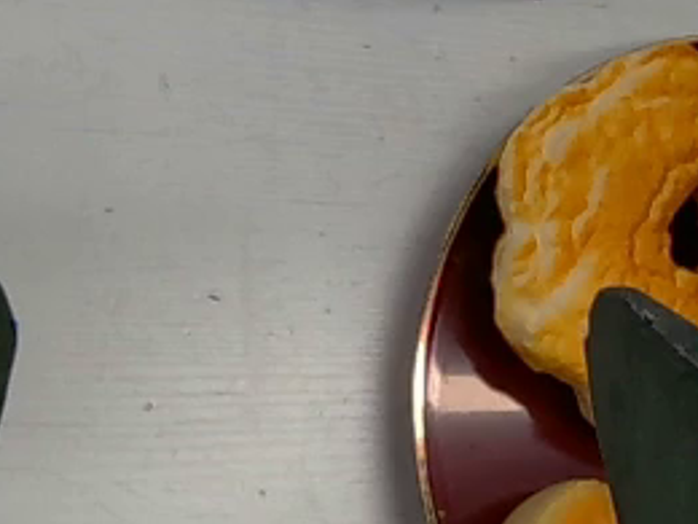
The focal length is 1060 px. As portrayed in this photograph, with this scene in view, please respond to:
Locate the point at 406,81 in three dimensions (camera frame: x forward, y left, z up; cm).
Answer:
(40.1, -2.2, 6.9)

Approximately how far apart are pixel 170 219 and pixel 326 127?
0.067 meters

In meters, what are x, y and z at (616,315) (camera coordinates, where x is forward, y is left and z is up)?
(0.139, -0.035, -0.007)

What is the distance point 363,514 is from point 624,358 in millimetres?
236

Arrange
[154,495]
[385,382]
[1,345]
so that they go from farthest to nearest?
1. [385,382]
2. [154,495]
3. [1,345]

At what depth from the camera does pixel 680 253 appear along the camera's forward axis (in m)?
0.375

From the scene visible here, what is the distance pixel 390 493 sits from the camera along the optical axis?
14.22 inches

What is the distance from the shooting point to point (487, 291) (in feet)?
1.234

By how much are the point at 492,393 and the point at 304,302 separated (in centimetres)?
7.2

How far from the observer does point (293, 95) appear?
38.9 centimetres

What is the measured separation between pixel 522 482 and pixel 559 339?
53mm

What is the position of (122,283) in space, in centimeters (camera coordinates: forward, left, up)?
(35.8, 7.7, -0.7)

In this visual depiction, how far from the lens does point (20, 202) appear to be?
35.7cm

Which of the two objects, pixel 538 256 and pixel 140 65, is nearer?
pixel 538 256

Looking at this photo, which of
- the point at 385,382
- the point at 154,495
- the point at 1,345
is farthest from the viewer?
the point at 385,382

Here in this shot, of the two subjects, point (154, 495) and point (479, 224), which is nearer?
point (154, 495)

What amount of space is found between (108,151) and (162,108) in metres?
0.025

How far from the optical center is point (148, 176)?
0.369 meters

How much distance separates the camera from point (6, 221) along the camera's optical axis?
1.164 feet

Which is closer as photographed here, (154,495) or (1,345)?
(1,345)

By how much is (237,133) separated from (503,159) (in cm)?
9.6

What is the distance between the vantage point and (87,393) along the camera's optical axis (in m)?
0.347

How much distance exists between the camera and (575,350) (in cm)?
34.7
